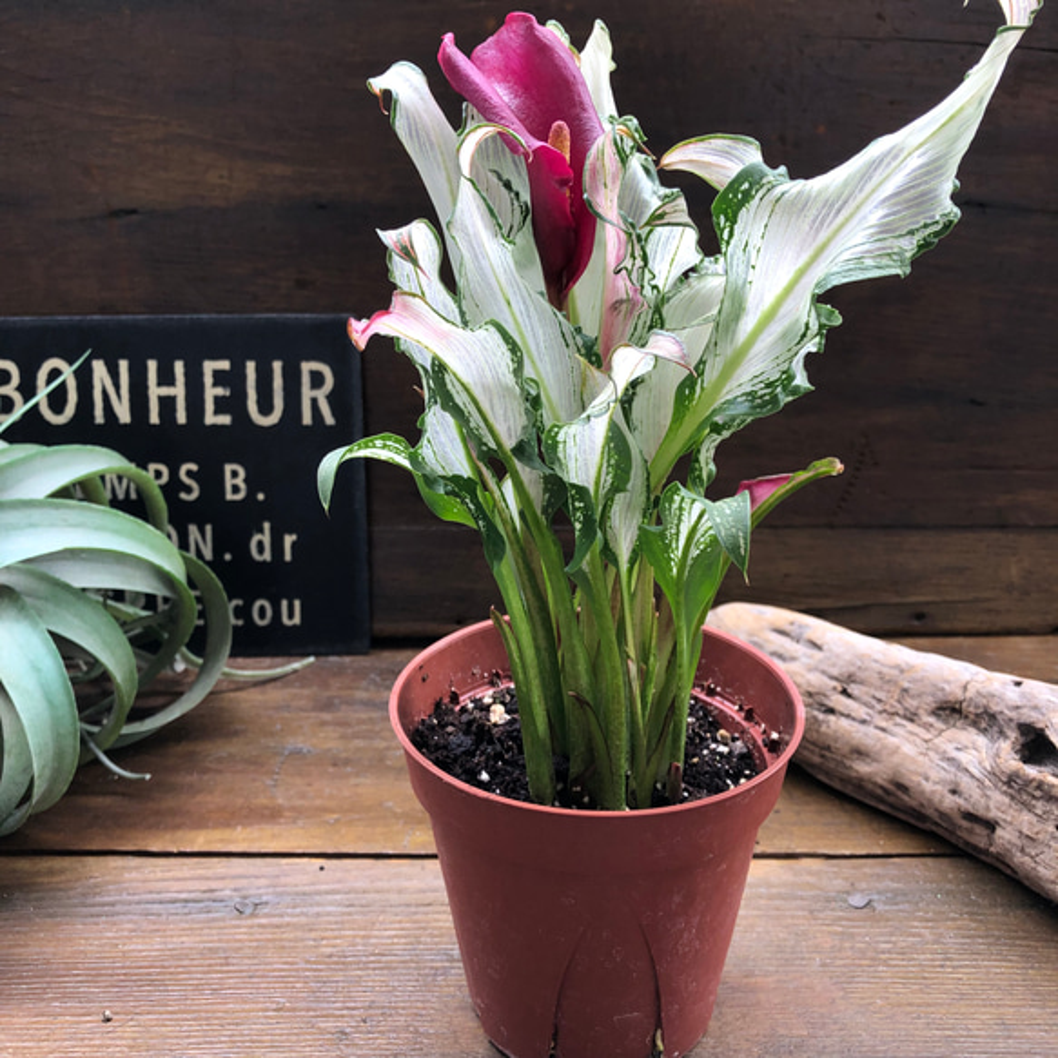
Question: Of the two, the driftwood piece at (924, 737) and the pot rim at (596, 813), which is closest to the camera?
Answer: the pot rim

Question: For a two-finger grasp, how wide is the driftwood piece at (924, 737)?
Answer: 0.067 metres

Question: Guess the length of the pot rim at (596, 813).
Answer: 0.122 metres

